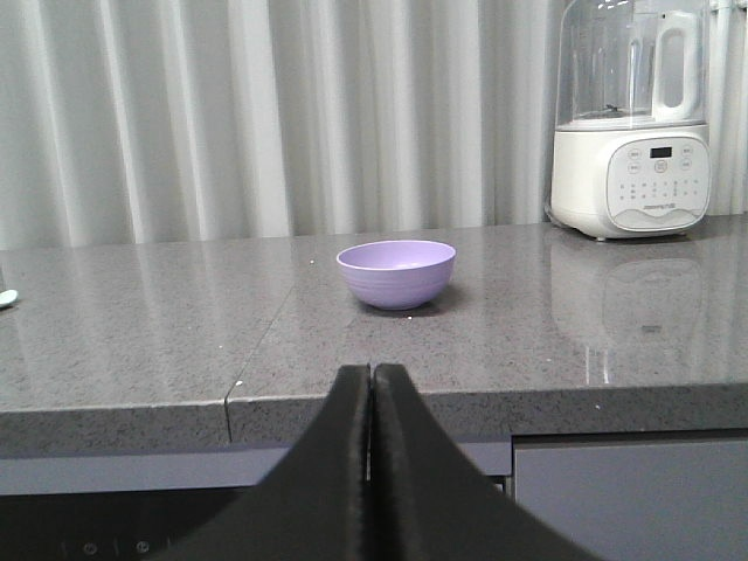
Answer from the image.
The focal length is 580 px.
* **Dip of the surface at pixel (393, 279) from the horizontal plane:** 75°
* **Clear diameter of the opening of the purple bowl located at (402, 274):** 126 millimetres
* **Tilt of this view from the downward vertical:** 73°
